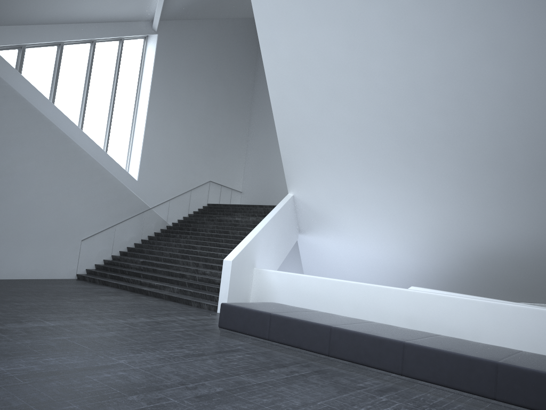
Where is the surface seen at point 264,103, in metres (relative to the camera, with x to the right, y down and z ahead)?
(-0.48, -5.55, 25.86)

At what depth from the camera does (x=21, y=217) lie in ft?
44.5

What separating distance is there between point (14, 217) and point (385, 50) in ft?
35.7

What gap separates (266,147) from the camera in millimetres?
25266

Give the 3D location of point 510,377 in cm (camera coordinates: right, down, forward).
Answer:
(272, 198, 544)

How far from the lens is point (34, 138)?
13.8 m

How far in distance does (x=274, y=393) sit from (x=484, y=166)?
25.3ft

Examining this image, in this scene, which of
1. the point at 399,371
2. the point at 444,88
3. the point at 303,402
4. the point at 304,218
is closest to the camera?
the point at 303,402

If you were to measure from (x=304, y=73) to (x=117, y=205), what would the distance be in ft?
28.6

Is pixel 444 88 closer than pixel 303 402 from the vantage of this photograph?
No

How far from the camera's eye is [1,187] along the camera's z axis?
12.9 m

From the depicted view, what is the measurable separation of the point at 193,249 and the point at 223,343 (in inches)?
356

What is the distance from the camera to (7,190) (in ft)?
43.0

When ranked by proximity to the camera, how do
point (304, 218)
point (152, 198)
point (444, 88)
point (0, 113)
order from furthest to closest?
point (152, 198) > point (304, 218) > point (0, 113) > point (444, 88)

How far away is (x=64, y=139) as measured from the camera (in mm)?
14795

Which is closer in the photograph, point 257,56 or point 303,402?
point 303,402

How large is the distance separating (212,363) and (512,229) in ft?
27.6

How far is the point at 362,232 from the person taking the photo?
619 inches

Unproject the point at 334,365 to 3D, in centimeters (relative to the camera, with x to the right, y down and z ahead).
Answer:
(90, 234, 689)

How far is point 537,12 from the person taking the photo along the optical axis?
7752 mm

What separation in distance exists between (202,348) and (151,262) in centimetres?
883

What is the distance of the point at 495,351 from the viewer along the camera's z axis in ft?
20.9

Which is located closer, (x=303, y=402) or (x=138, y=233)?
(x=303, y=402)
